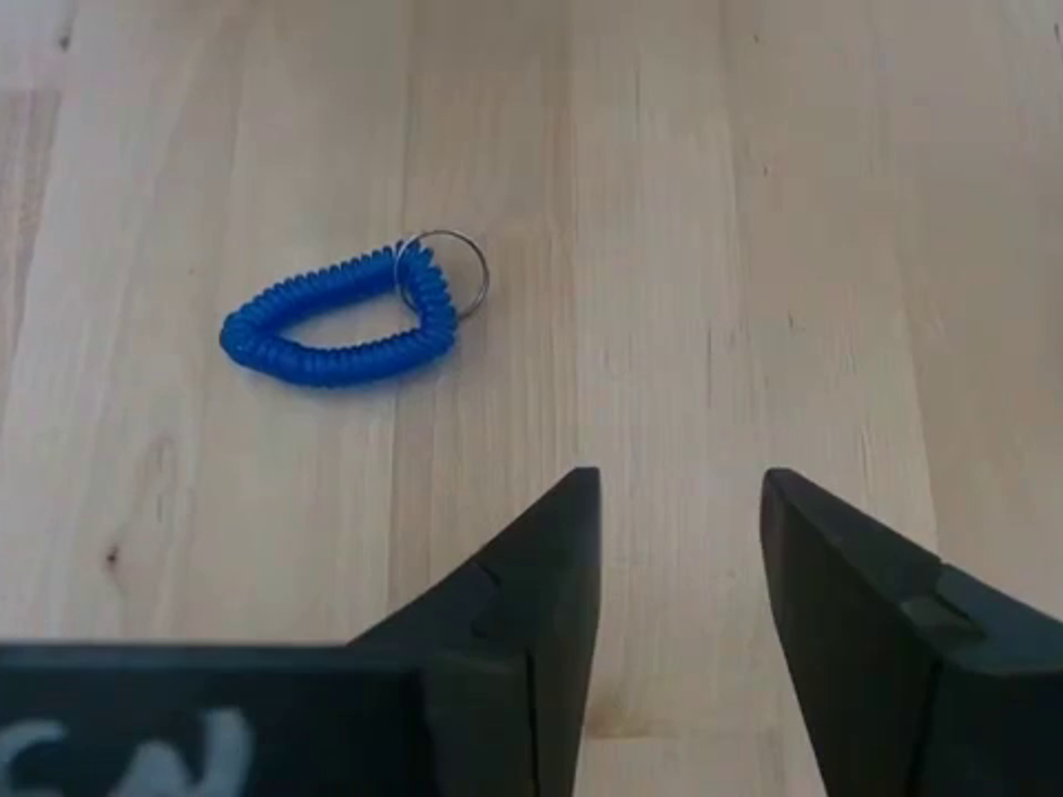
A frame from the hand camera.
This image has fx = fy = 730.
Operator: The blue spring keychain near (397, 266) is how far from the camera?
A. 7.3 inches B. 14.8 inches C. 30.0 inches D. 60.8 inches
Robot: A
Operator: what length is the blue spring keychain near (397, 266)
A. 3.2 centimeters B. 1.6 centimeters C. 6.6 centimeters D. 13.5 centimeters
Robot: C
